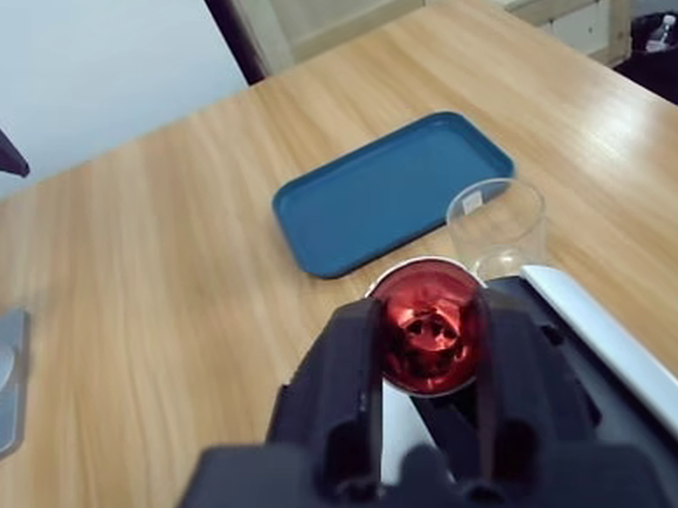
Question: Tell me the distance between the red capsule @ (428, 327) and the spot at pixel (154, 329). Reply in plain English.
Answer: Roughly 470 millimeters.

Question: Can you tell if the spot at pixel (46, 68) is closer to the camera than the red capsule @ (428, 327)?
Answer: no

Question: Depth to the spot at pixel (110, 145), please. Reply in plain English.
Answer: Around 905 millimeters.

Question: depth of the spot at pixel (607, 212)
Reply in plain English.
Answer: About 440 millimeters from the camera.

Question: i need the depth for the spot at pixel (154, 329)
Reply in plain English.
Answer: Looks like 535 millimeters.

Question: Which of the two, the spot at pixel (161, 264) or the spot at pixel (269, 151), is further from the camera? Reply in plain English.
Answer: The spot at pixel (269, 151).

Question: Give me the direct distance from the spot at pixel (110, 145) to the spot at pixel (269, 151). Reply in plain English.
Answer: I'd say 336 millimeters.

Question: What's the range from the camera to the spot at pixel (551, 103)? Reply in plain English.
Answer: Estimated at 577 millimeters.

